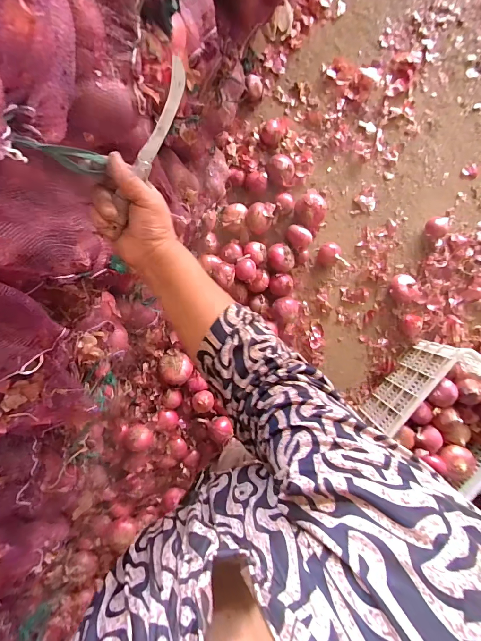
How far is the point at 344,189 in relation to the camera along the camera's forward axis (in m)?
1.28

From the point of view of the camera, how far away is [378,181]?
1.27m

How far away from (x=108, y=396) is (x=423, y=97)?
61.25 inches

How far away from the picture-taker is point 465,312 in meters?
1.31

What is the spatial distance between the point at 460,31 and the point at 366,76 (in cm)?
39.1

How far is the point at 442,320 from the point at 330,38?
117.0 cm

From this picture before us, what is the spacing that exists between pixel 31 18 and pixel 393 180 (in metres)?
1.29

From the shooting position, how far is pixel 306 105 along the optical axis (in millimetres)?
1254

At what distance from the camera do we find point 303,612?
0.628 feet

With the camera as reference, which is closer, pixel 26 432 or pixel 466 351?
pixel 26 432

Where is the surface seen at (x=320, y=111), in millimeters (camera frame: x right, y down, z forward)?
(306, -805, 1250)

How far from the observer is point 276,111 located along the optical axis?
1257 millimetres

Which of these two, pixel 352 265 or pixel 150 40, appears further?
pixel 352 265

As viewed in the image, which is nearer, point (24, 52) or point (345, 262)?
point (24, 52)

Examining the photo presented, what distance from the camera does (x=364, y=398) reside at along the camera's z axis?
4.465ft

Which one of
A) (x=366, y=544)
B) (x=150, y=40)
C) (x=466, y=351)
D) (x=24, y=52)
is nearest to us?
(x=366, y=544)

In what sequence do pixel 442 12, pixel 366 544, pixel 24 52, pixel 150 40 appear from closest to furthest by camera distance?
pixel 366 544
pixel 24 52
pixel 150 40
pixel 442 12

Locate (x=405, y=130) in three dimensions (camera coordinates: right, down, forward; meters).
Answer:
(0.634, -0.734, 1.250)

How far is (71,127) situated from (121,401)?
0.91 m

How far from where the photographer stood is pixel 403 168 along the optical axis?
4.135ft

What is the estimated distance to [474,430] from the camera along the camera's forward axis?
1158 millimetres

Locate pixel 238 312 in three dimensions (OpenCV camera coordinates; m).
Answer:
(-0.002, -0.010, 0.394)

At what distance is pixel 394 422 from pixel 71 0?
4.151ft
